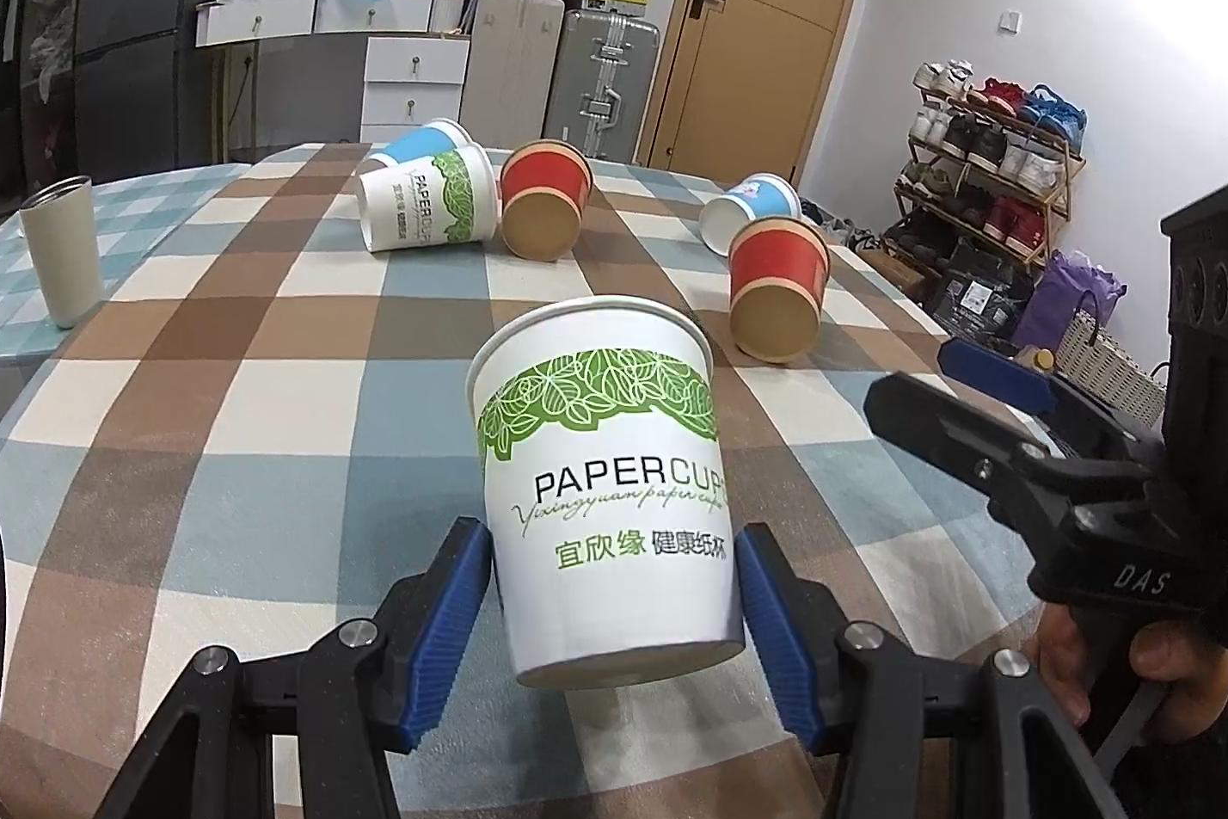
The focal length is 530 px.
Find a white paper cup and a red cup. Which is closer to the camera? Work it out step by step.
White paper cup: pixel (607, 503), depth ≈ 10.4 cm
Red cup: pixel (779, 258), depth ≈ 30.3 cm
Depths: 10.4 < 30.3
Answer: white paper cup
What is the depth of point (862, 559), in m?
0.200
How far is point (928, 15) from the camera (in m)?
1.771
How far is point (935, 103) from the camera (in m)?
1.617
